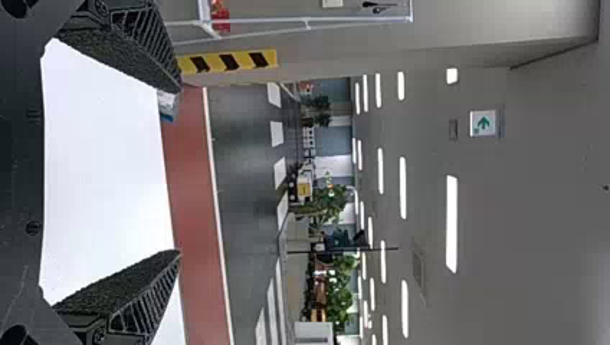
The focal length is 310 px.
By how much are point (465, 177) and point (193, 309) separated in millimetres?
3163

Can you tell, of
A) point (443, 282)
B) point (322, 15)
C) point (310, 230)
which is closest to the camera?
point (322, 15)

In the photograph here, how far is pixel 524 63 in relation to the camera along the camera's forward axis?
2.46m

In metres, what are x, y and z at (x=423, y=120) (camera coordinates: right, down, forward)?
(1.893, -0.818, 4.969)

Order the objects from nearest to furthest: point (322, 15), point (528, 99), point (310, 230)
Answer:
point (322, 15)
point (528, 99)
point (310, 230)

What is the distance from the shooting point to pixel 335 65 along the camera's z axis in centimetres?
217.4

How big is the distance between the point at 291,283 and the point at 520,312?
590.4 centimetres

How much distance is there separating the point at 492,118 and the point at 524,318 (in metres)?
1.76

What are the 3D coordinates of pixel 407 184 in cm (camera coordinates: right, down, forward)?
(202.2, 26.7, 613.5)

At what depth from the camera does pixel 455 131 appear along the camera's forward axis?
150.04 inches

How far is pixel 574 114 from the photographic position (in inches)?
78.74

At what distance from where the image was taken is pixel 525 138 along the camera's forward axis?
249.1cm

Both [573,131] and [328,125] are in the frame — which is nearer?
[573,131]

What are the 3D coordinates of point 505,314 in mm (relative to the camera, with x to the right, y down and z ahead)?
(1902, 1359, 2926)

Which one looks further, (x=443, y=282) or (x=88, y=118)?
(x=443, y=282)

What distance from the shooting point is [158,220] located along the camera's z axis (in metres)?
0.48

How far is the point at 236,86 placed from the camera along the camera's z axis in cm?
413.5

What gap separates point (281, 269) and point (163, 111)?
538.7 cm

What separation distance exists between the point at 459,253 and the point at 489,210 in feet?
3.30

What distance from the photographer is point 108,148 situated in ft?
1.25

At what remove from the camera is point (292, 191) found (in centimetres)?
918.2

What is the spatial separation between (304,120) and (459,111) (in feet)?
30.17

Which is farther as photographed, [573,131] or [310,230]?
[310,230]
